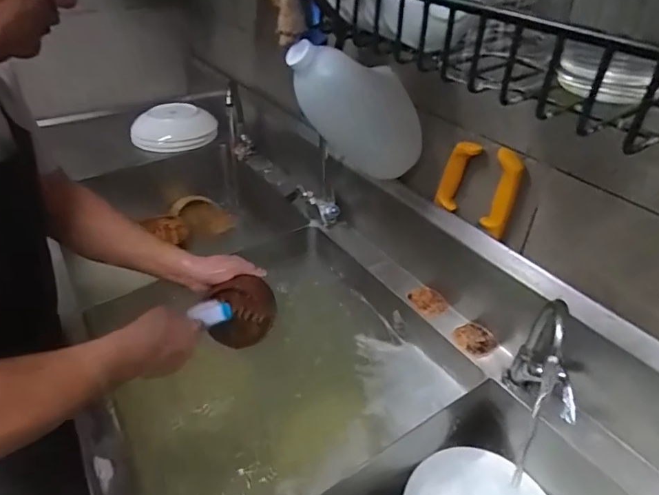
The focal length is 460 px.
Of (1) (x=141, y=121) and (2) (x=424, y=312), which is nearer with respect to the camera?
(2) (x=424, y=312)

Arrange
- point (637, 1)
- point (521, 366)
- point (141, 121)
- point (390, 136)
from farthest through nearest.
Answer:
point (141, 121) → point (390, 136) → point (521, 366) → point (637, 1)

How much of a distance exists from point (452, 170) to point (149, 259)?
1.875 ft

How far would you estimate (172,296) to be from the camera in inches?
35.50

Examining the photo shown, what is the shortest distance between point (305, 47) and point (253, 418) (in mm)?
594

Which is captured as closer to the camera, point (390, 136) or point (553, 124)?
point (553, 124)

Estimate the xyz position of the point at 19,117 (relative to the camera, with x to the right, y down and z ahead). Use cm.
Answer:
(-46.3, -19.4, 68.0)

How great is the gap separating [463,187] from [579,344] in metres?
0.289

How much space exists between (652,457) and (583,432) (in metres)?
0.084

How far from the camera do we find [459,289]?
2.753 ft

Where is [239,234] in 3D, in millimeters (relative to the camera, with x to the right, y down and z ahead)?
(-237, -34, 1213)

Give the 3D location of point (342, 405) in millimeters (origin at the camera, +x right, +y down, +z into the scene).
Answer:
(22, 267, 783)

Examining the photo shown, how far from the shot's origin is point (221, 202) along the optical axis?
1.480m

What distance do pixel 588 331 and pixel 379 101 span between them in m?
0.488

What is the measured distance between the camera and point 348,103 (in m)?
0.808

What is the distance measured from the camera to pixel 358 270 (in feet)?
3.368

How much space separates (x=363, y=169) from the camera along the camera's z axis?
3.295 ft

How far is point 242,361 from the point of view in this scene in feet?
2.849

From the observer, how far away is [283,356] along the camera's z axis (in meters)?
0.876

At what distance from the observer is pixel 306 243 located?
1056 mm

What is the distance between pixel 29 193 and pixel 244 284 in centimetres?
39.1

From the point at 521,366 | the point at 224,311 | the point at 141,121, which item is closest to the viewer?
the point at 521,366

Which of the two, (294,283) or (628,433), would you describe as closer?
(628,433)
